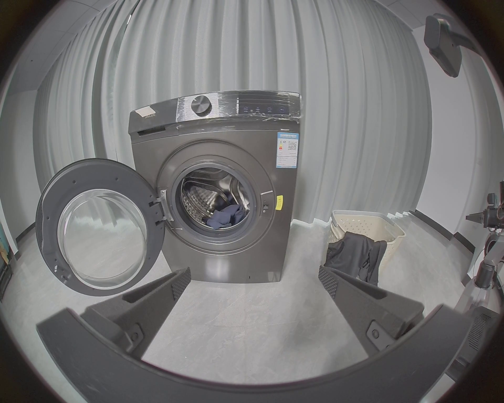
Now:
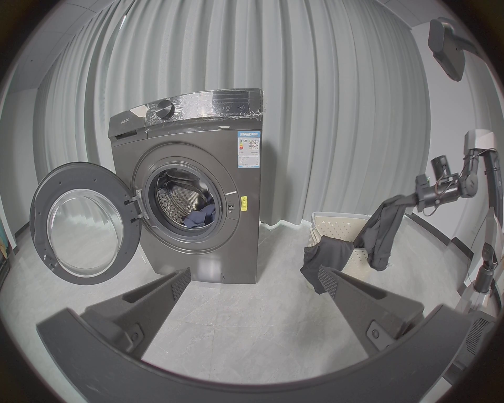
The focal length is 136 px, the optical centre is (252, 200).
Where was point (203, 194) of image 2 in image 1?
[224, 194]
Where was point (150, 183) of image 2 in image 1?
[178, 183]
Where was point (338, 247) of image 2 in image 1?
[361, 242]
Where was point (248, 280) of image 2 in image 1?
[273, 279]
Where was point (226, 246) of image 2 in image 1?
[256, 245]
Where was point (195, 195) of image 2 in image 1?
[214, 194]
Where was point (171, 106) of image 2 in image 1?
[208, 102]
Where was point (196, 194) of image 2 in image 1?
[215, 193]
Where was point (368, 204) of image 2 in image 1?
[376, 202]
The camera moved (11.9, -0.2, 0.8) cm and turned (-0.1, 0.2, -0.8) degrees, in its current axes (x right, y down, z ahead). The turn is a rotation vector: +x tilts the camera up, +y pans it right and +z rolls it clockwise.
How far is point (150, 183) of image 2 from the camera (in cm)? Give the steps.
Same point in image 1: (178, 183)
Lens distortion: too large to triangulate
Depth by eye ≈ 43.2 cm
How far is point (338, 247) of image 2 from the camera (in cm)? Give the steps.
Same point in image 1: (361, 242)
Lens distortion: too large to triangulate
Depth by eye ≈ 43.4 cm
